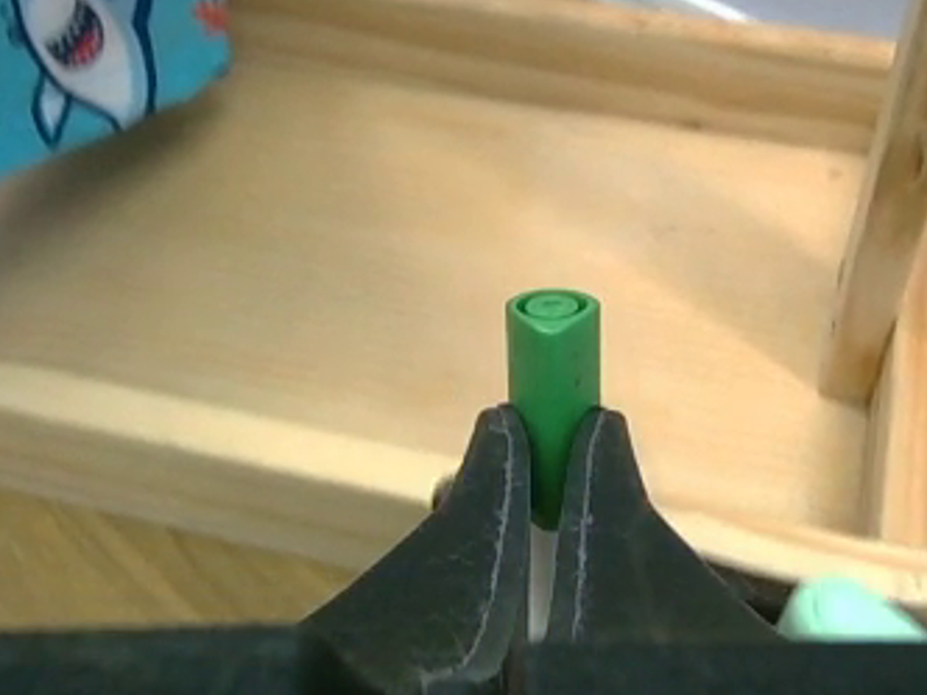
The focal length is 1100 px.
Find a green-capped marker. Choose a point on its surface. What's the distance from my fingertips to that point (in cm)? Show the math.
Where the fingertips would meet: pixel (559, 438), depth ≈ 14.9 cm
Green-capped marker: pixel (551, 347), depth ≈ 13.4 cm
Ahead = object depth − fingertip depth = 13.4 − 14.9 = -1.5 cm
Right of the fingertips ≈ 0.0 cm
Down from the fingertips ≈ -1.3 cm
Distance = √(ahead² + right² + down²) = √((-1.5)² + 0.0² + (-1.3)²) = 2.0 cm
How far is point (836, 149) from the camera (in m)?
0.452
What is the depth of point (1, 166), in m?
0.351
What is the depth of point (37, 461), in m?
0.332
